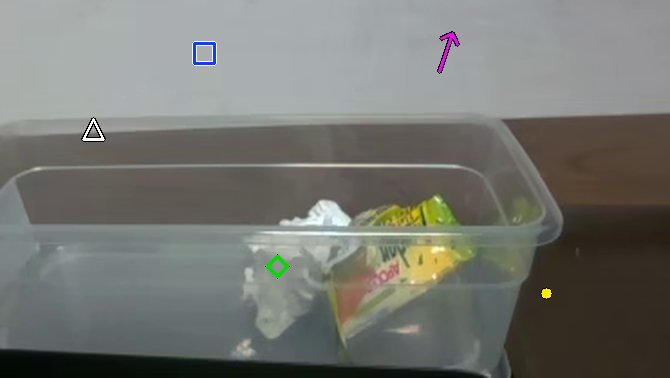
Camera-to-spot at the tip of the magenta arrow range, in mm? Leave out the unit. 586
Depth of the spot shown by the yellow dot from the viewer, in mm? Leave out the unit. 384
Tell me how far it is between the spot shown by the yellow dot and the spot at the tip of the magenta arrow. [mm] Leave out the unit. 294
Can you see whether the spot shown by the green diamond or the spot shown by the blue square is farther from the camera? spot shown by the blue square
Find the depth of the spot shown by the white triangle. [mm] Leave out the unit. 369
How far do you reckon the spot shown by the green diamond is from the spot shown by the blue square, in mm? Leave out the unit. 361
